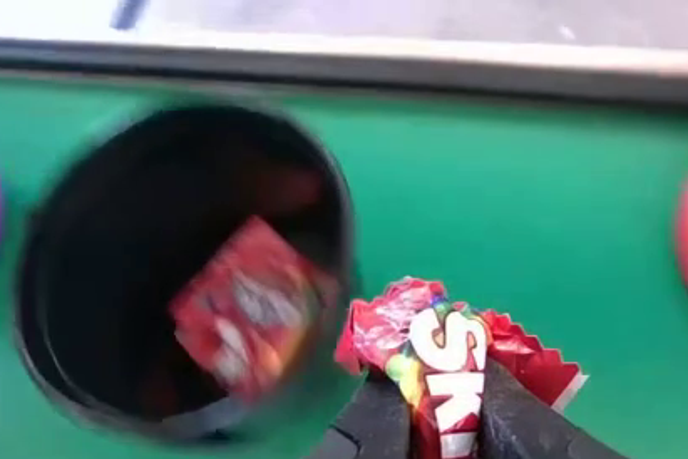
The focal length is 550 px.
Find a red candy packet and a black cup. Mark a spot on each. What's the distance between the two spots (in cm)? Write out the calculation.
Red candy packet: pixel (248, 307), depth ≈ 29.4 cm
Black cup: pixel (153, 200), depth ≈ 27.4 cm
Difference in the image plane ≈ 6.9 cm
Depth difference = 29.4 − 27.4 = 2.0 cm
Distance = √(difference in the image plane² + depth difference²) = √(6.9² + 2.0²) = 7.2 cm
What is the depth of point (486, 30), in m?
1.383
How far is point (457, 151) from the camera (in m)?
0.341
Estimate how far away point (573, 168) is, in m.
0.325
